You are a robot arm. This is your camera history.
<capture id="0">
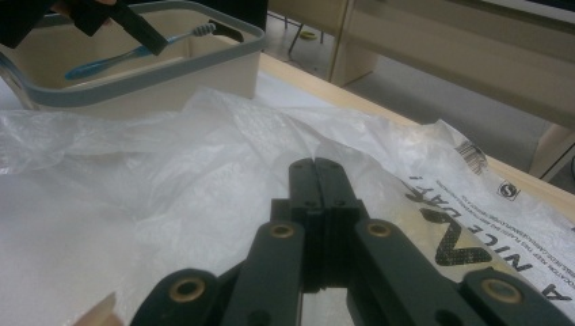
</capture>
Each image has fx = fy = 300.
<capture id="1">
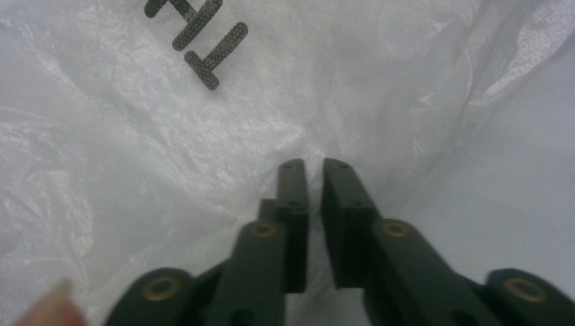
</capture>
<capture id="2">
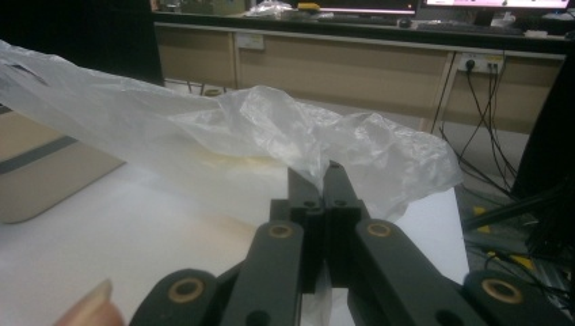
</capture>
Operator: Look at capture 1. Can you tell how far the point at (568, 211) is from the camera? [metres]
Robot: 0.11 meters
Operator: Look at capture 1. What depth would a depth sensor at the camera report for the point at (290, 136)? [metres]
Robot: 0.13 meters
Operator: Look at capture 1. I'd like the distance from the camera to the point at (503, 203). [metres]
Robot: 0.12 meters
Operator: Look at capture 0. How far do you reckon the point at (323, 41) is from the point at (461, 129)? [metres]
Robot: 1.39 meters
